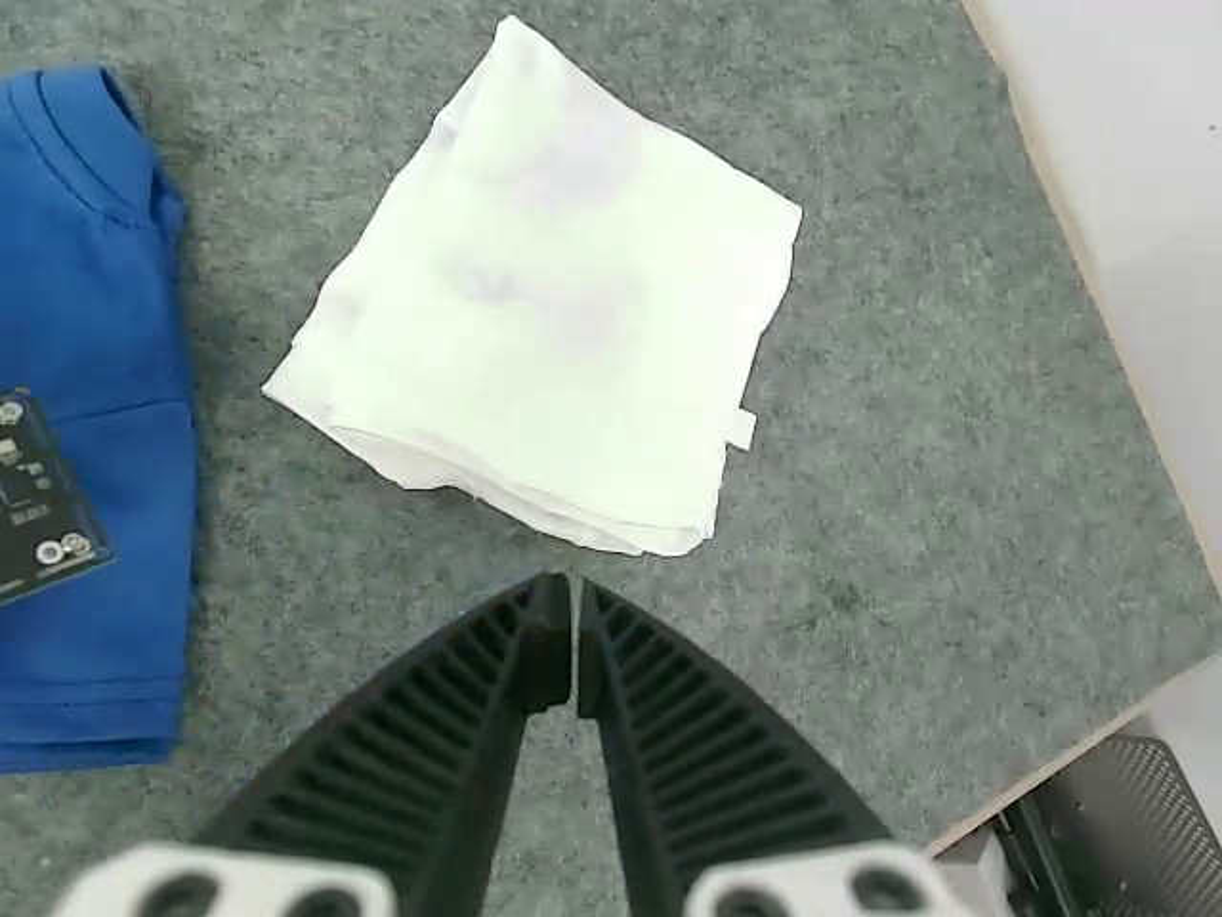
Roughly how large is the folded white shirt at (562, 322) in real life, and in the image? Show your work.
True size ≈ 15.9 cm
Endpoints: (381, 201), (748, 446)
Size in the image = √((748 - 381)² + (446 - 201)²) = 441 px
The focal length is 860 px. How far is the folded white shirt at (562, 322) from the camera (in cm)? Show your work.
Distance from the camera = focal length · true size / size in the image = 860 · 15.9 / 441 = 31.0 cm
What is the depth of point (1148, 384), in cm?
42.3
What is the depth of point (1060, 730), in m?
0.37
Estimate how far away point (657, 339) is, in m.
0.32
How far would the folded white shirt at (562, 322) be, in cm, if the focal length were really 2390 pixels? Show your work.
Distance from the camera = focal length · true size / size in the image = 2390 · 15.9 / 441 = 86.2 cm
